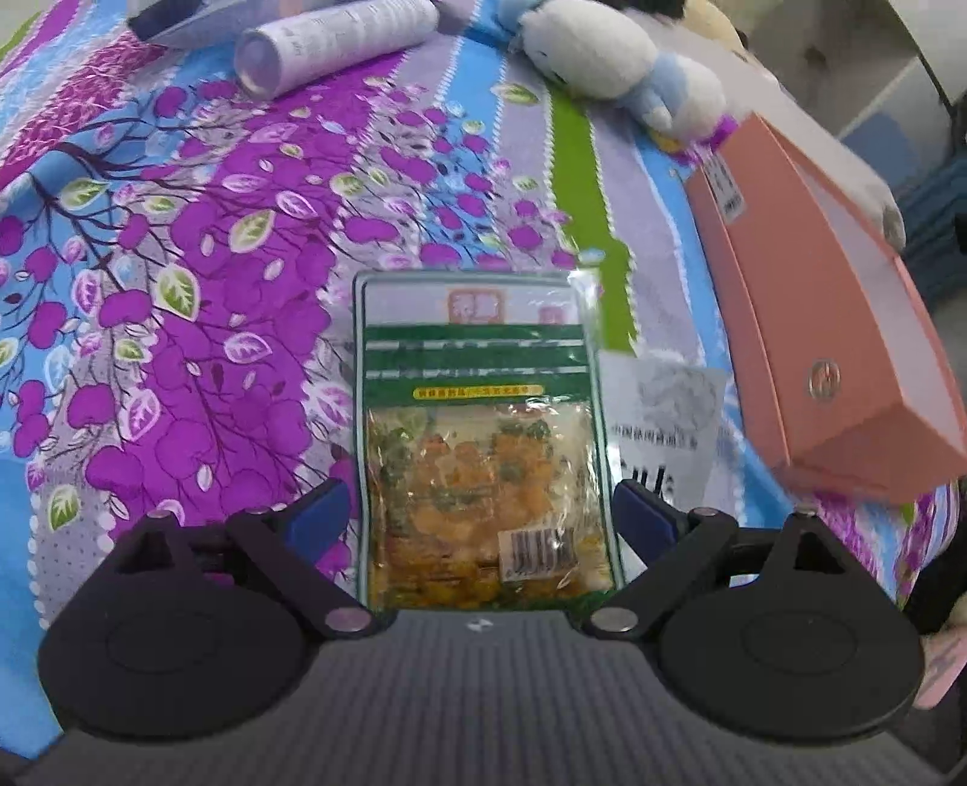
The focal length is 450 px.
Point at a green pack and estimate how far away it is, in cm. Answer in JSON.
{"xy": [483, 436], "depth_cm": 16.6}
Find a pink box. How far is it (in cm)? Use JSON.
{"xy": [833, 338], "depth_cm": 21.5}
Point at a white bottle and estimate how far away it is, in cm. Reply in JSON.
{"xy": [339, 43], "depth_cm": 25.2}
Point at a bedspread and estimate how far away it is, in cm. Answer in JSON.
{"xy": [181, 302], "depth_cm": 16.8}
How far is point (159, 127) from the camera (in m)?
0.186
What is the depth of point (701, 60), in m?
0.586
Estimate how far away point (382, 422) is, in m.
0.163
